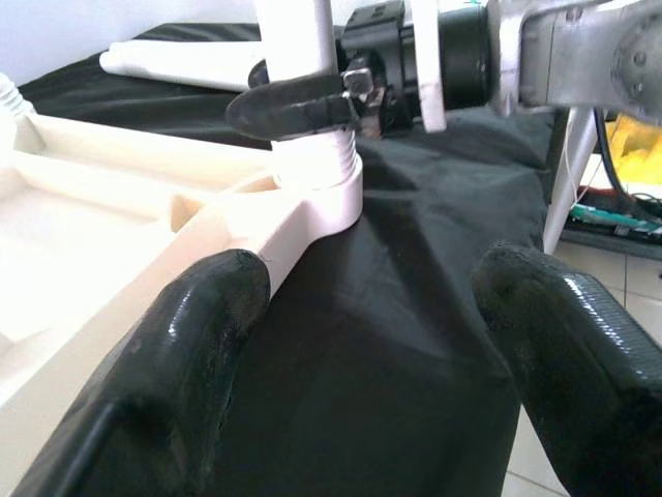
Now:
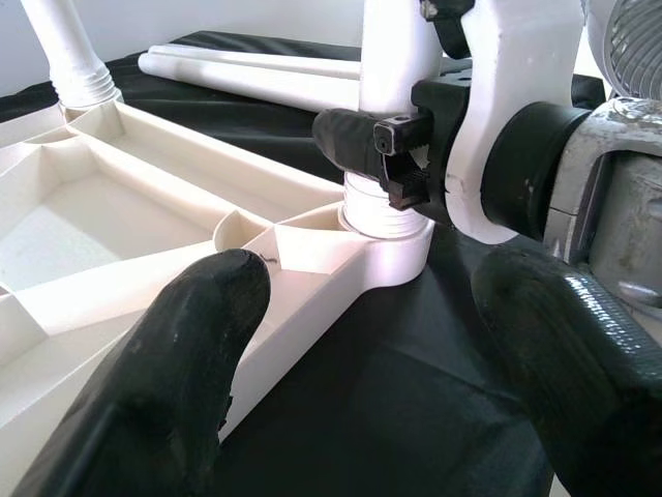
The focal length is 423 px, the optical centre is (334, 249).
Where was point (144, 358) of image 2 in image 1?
on the gripper
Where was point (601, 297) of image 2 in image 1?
on the gripper
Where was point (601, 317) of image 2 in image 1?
on the gripper
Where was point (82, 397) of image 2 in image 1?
on the gripper
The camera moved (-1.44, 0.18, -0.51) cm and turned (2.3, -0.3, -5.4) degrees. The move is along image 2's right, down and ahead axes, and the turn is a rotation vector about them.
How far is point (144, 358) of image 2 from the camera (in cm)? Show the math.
In image 1: it moves with the camera, so can't triangulate
Depth by eye ≈ 5.9 cm
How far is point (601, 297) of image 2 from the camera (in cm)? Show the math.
In image 1: it moves with the camera, so can't triangulate
Depth by eye ≈ 6.8 cm
